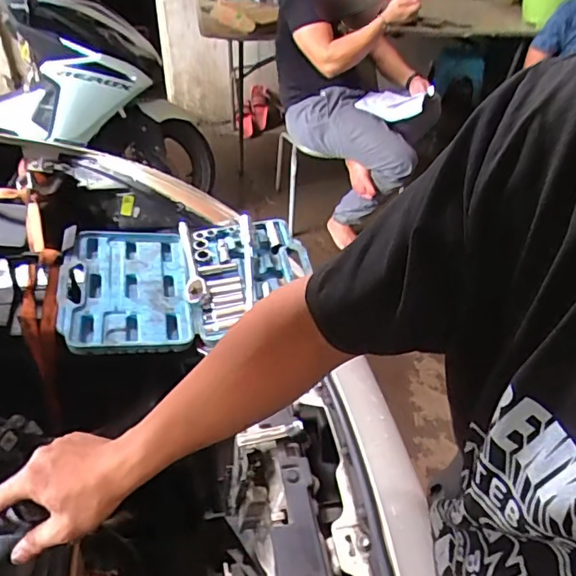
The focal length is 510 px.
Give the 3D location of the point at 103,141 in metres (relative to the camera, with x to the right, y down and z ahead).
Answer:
(-0.760, -0.604, 2.116)

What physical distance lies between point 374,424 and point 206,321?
0.289 metres

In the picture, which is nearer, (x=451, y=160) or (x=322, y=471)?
(x=451, y=160)

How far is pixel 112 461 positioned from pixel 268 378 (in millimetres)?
160

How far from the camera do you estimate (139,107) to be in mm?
2122

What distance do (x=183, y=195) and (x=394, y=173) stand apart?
1.175m

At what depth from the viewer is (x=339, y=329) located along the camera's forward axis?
398 millimetres

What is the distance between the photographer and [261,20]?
8.374 feet

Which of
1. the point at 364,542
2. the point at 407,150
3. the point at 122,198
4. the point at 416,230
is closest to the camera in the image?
the point at 416,230

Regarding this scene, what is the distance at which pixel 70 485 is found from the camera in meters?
0.450

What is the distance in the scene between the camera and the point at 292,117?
2.124m

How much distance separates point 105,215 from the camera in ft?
3.432

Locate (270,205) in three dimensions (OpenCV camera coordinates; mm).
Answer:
(-93, -425, 2662)

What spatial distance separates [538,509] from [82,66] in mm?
1981

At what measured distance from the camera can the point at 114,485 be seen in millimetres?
462

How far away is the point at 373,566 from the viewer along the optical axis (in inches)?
21.18

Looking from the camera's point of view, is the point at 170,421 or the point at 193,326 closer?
the point at 170,421

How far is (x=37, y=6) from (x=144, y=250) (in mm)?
1390

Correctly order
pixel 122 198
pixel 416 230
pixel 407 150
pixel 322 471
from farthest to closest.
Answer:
pixel 407 150, pixel 122 198, pixel 322 471, pixel 416 230

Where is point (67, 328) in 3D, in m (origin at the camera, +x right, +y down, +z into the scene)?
(-0.309, 0.056, 0.720)

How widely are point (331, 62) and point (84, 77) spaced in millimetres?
917

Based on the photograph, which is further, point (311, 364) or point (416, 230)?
point (311, 364)

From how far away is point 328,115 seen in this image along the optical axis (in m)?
2.023
